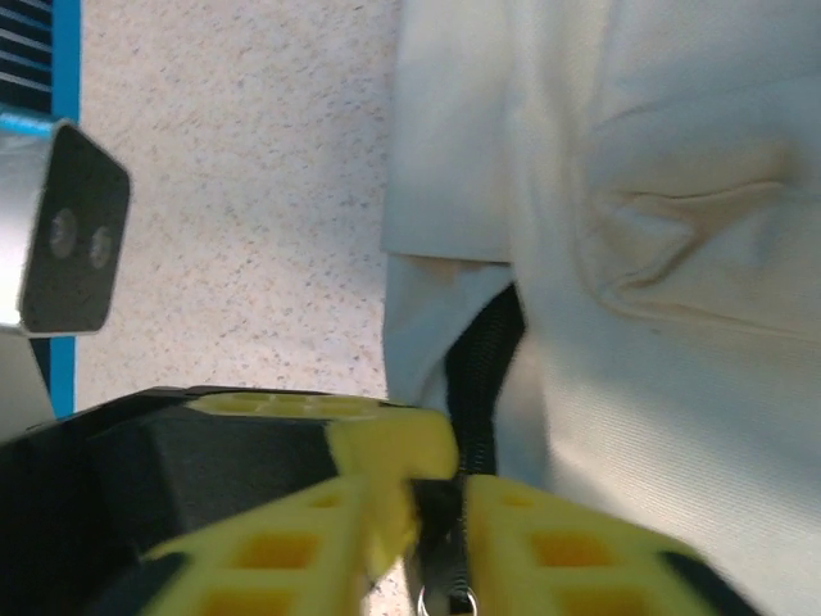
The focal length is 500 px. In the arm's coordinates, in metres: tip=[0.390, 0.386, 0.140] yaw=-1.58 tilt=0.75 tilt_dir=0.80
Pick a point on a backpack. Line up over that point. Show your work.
Backpack: pixel (667, 385)
Where the gripper would land: (592, 409)
Offset right in the image: about 0.026 m
Offset up in the image: about 0.010 m
Image right, in the arm's axes = (cos(yaw), sin(yaw)) = (cos(-1.58), sin(-1.58)) = (-0.009, -1.000)
Image up, in the arm's axes = (-sin(yaw), cos(yaw)) = (1.000, -0.009)
Move = offset right * image right + offset up * image up = 0.026 * (-0.009, -1.000) + 0.010 * (1.000, -0.009) = (0.010, -0.026) m
Goal = tip + move = (0.390, 0.386) + (0.010, -0.026) = (0.400, 0.360) m
Distance to move = sqrt(0.010^2 + (-0.026)^2) = 0.028 m
Already lined up (within 0.02 m)? 0.028 >= 0.02, so no
